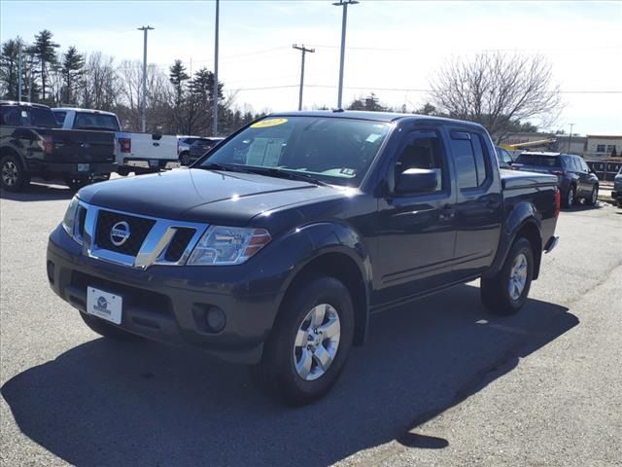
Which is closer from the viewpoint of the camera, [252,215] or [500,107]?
[252,215]

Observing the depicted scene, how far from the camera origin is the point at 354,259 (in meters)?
4.00

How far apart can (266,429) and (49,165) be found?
11761mm

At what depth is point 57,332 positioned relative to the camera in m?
4.90

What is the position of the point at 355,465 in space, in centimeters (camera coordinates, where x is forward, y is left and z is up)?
(322, -23, -119)

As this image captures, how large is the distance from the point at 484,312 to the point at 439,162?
2.10 m

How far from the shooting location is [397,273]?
4.55 meters

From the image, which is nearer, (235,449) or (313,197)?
(235,449)

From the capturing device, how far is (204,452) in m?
3.25

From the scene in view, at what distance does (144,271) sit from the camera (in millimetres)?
3439

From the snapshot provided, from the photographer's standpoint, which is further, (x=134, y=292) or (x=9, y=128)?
(x=9, y=128)

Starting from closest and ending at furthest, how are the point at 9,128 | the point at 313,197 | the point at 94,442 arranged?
the point at 94,442 < the point at 313,197 < the point at 9,128

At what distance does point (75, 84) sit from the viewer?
6738 cm

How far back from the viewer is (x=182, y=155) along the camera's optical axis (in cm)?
3008

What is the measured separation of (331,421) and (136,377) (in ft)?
4.48

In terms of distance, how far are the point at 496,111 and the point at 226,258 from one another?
39.7 metres

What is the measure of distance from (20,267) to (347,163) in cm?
429

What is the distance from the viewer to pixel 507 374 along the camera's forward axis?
4699 mm

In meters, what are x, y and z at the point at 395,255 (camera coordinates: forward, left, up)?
(4.46, -0.60, -0.16)

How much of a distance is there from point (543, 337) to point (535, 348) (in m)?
0.42

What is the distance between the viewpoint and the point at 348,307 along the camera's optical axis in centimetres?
399

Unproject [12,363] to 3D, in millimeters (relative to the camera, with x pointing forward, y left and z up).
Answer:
(4238, 2023, -878)

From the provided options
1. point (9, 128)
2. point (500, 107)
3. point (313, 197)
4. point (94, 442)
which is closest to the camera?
point (94, 442)
